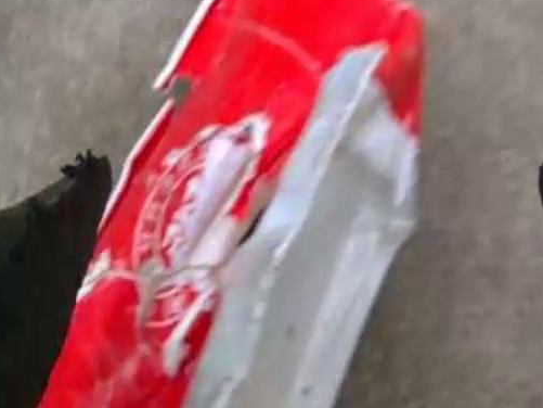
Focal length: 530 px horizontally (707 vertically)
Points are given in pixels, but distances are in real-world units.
Q1. What's the as-the-crow-flies distance from the point at <214, 372> to the point at <525, 280>? Tell me briefly.
A1. Somewhere around 9.8 cm.

Q2. For this photo, is the point at <344, 196> or the point at <29, 229> closer to the camera? Tell me briefly.
A2. Should be the point at <29, 229>.

Q3. So is the packet at <241, 239> further from the camera than 30 cm, would you say? (yes/no)
A3. No

Q4. I'd like the distance from the camera to the point at <525, 280>. Tell me briefly.
A4. Estimated at 15.9 cm.

Q5. Looking at this photo, what's the depth of the point at <15, 295>? Tell me briefly.
A5. I'd estimate 8.6 cm.

Q6. Would the point at <214, 372> be farther from the viewpoint than the point at <476, 62>? (yes/no)
A6. No

Q7. How far into the scene is the point at <10, 188>, counting from the camera? Tell me briefly.
A7. 17.3 cm.

Q8. From the point at <344, 196>, how far is the point at <15, 295>? Tell me briefly.
A8. Somewhere around 7.7 cm.

